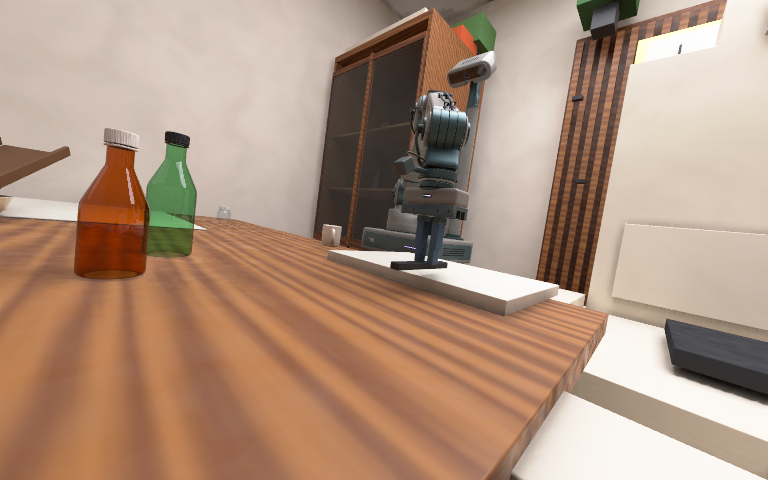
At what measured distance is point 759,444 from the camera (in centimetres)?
43.9

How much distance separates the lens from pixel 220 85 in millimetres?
1879

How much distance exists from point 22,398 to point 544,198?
2524 millimetres

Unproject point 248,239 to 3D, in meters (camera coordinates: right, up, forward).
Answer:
(-0.438, 0.002, 0.910)

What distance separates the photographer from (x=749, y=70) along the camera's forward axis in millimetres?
955

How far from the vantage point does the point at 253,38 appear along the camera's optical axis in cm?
198.1

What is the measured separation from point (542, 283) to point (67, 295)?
30.06 inches

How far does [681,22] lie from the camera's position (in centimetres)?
162.5

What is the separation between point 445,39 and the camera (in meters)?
1.865

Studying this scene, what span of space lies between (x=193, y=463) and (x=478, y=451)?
5.33 inches

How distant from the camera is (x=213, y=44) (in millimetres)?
1820

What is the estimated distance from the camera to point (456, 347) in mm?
279

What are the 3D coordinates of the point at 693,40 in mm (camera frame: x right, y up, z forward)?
(1655, 1067, 1505)

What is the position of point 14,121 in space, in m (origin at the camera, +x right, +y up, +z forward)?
(-1.724, 0.553, 1.314)

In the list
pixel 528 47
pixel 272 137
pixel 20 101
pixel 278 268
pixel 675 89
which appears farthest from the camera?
pixel 528 47

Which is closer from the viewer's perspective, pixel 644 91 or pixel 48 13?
pixel 644 91

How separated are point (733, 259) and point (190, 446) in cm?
149.4

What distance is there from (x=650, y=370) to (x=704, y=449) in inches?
7.54

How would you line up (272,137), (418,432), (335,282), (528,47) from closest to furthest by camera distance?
(418,432), (335,282), (272,137), (528,47)

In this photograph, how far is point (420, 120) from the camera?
0.771m

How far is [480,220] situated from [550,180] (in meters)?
0.620

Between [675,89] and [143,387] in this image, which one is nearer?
[143,387]

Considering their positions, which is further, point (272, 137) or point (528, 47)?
point (528, 47)
